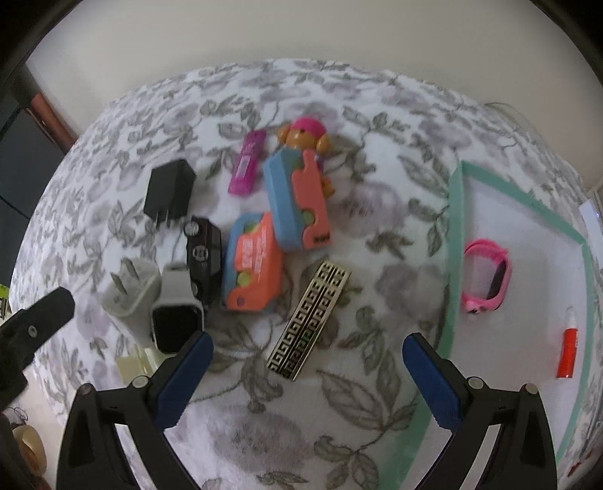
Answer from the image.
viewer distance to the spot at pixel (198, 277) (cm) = 13.9
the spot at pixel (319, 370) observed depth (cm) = 14.2
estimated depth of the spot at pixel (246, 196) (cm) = 19.0
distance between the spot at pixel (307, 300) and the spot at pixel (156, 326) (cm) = 9.5
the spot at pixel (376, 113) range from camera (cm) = 21.8
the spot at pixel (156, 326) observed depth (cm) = 11.2
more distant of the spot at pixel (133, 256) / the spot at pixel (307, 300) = spot at pixel (133, 256)
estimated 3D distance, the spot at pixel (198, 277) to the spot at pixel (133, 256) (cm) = 11.0
